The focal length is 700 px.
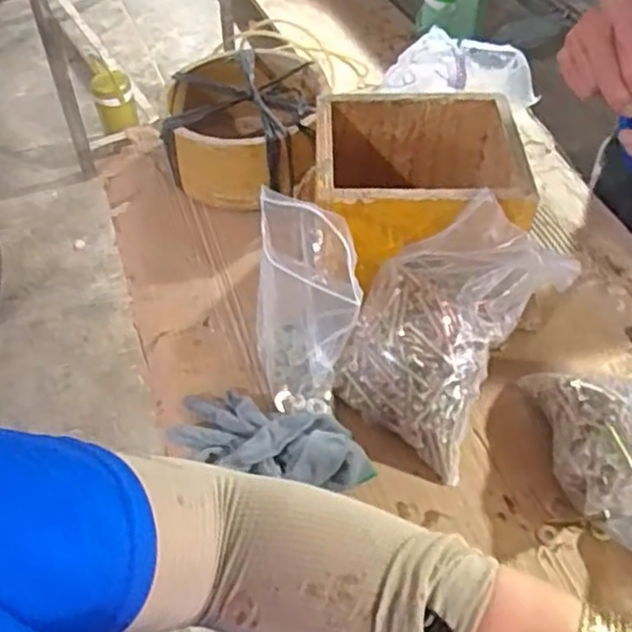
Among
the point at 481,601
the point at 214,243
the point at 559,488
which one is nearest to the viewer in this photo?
the point at 481,601

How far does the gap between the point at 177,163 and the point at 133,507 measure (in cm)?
69.1

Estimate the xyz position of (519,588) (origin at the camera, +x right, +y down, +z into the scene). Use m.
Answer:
(0.086, 0.116, 0.307)

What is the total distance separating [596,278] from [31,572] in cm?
75.2

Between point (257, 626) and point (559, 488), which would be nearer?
point (257, 626)

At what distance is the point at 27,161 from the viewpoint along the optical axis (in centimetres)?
233.0

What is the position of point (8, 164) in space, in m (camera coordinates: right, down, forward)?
(-1.068, -0.525, 2.347)

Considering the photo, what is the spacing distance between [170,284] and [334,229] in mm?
309

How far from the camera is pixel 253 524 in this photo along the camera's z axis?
31.9 cm

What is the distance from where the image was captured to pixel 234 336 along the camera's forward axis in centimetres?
77.9

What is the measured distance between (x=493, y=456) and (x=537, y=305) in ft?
0.647

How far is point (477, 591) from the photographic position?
300 mm

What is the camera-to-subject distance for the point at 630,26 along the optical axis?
1.856ft

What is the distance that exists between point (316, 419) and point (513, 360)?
24.0cm

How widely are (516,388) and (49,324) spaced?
4.850ft

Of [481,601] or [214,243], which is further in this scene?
[214,243]

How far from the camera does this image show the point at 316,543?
1.029ft

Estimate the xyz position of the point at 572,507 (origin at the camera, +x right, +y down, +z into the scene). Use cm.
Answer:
(23.1, 17.3, 65.5)

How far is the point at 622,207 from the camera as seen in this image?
96.7 cm

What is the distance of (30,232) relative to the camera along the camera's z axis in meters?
2.087

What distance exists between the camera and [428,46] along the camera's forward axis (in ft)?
3.072

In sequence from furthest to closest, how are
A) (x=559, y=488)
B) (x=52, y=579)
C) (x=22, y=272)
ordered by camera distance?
(x=22, y=272) → (x=559, y=488) → (x=52, y=579)
